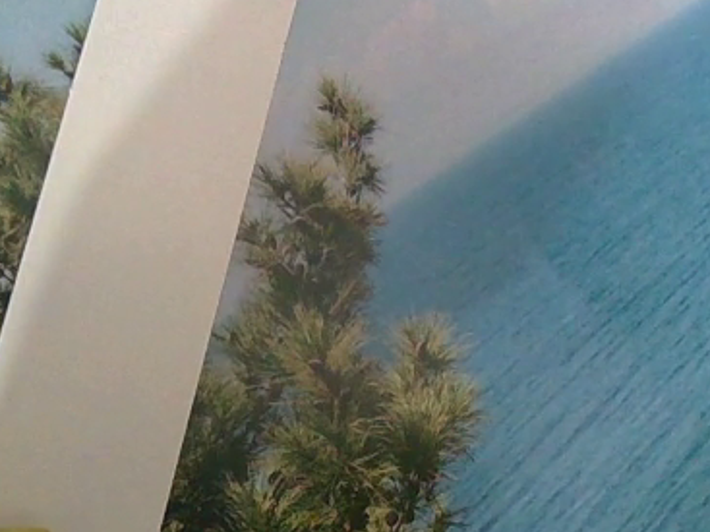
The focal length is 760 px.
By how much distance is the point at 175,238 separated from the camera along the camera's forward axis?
0.102 metres

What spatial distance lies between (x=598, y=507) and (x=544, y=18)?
0.080 metres

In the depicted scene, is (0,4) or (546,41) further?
(546,41)

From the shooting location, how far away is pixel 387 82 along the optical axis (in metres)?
0.114

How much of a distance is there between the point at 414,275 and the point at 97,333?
0.148 feet

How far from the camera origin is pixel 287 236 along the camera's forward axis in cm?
10.7

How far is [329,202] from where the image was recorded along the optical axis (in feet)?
0.359

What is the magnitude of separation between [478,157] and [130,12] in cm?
5.4

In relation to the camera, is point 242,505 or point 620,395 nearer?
point 242,505

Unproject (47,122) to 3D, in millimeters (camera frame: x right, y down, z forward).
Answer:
(-39, -18, 98)

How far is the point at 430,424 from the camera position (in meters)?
0.112

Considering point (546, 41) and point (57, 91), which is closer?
point (57, 91)

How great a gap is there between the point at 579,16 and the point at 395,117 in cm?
3.9

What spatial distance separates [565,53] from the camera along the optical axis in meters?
0.124

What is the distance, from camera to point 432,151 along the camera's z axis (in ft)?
0.378

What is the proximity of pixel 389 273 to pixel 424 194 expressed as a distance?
0.044 feet

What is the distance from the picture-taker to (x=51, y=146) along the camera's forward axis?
0.322 feet

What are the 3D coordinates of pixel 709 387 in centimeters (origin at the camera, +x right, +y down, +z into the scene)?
(6.2, 2.1, 13.0)

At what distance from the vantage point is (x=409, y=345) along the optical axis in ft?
0.367

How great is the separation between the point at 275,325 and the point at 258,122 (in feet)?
0.093

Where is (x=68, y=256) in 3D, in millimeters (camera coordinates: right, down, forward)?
(-36, -1, 98)
